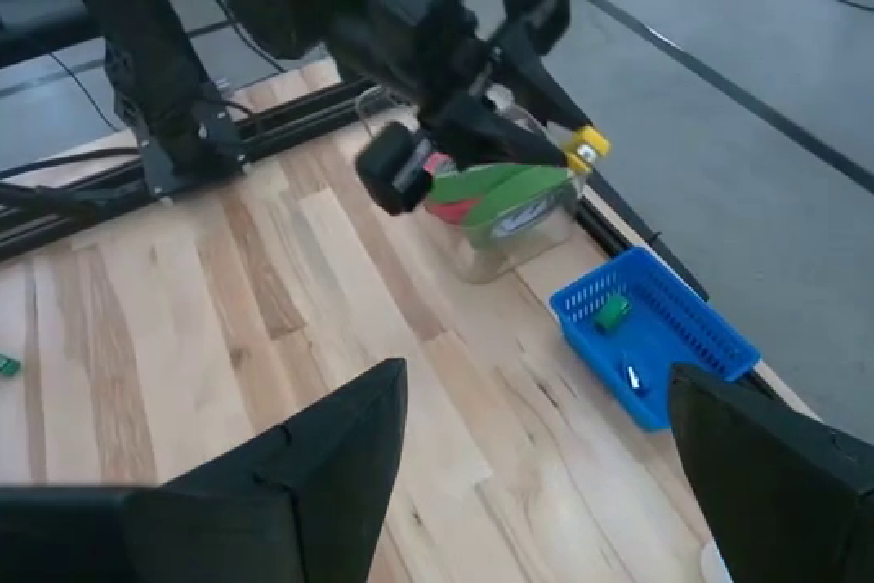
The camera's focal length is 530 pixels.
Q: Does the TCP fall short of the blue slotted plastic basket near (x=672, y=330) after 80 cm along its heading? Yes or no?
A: no
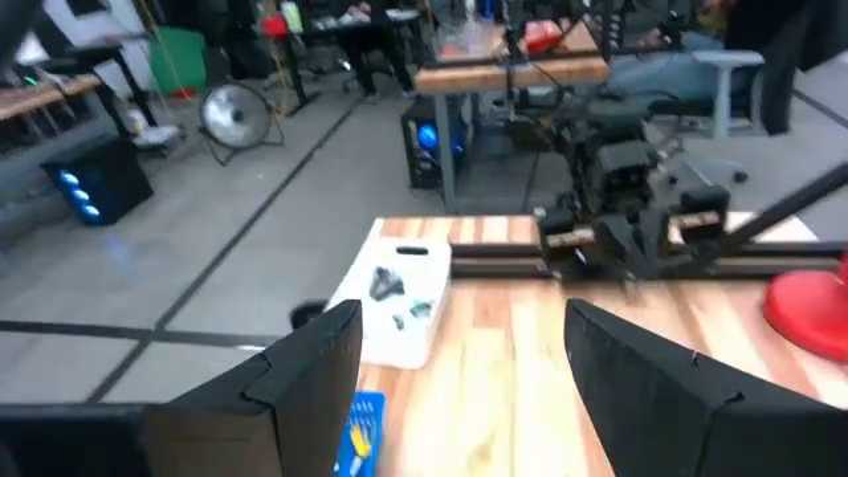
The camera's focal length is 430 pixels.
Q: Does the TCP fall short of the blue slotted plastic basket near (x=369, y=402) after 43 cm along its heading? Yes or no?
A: no
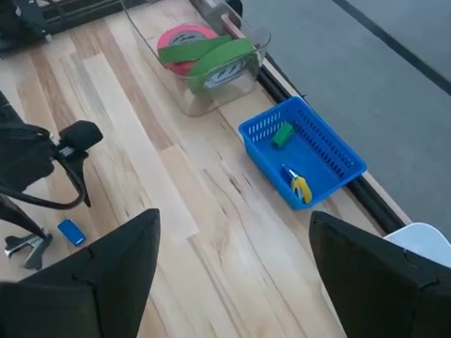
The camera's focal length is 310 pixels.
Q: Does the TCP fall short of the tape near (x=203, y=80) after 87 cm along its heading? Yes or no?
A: no
